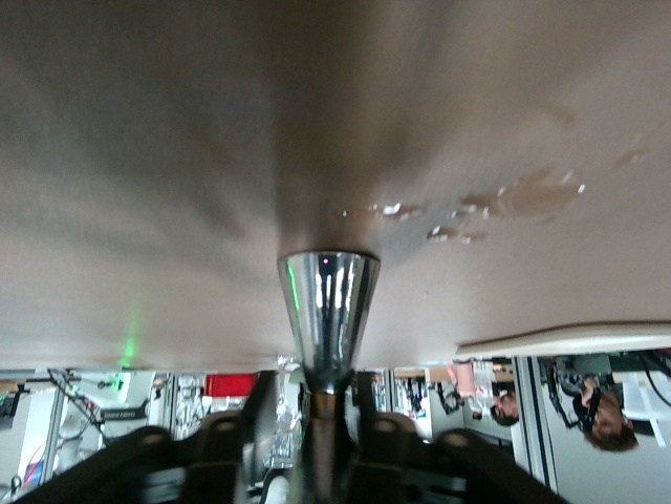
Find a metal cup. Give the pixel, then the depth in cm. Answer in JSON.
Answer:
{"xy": [326, 315], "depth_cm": 14.3}

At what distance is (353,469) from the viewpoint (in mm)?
92

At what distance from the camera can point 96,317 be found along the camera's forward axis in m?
0.280

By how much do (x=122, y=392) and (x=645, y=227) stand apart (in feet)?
4.353

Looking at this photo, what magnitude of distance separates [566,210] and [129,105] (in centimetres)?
11.0

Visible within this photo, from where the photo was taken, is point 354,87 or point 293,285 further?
point 293,285

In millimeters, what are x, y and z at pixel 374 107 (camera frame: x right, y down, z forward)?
(6, -25, 69)

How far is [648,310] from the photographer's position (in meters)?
0.307

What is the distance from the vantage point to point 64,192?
9.6 cm

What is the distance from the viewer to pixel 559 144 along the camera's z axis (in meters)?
0.081

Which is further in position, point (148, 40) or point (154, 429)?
point (154, 429)

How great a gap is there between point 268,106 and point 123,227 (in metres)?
0.073

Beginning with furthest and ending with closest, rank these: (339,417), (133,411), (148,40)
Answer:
(133,411), (339,417), (148,40)

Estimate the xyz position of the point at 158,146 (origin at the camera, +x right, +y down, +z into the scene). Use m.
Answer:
(-0.035, -0.021, 0.079)

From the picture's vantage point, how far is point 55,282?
180mm

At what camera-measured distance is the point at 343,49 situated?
0.187 feet

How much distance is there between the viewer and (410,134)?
0.254 ft
